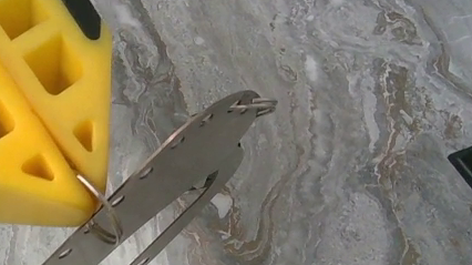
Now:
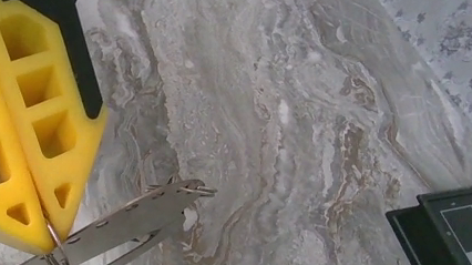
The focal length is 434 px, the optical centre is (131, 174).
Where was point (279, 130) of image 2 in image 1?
[309, 89]
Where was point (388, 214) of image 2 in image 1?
[451, 157]
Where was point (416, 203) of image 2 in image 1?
out of view
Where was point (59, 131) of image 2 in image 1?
moved
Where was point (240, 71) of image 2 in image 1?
[256, 35]
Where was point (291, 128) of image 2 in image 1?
[323, 84]
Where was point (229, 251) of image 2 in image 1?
[273, 231]
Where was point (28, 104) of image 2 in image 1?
moved
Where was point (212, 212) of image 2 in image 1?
[247, 193]
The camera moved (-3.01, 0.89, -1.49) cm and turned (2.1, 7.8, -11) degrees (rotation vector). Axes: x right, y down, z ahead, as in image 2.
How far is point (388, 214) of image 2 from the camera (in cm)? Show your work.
Same point in image 1: (451, 157)
Lens distortion: too large to triangulate
Depth by eye ~ 42.9 cm
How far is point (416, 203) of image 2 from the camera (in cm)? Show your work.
Same point in image 1: out of view, so can't triangulate
Depth by eye ~ 44.8 cm
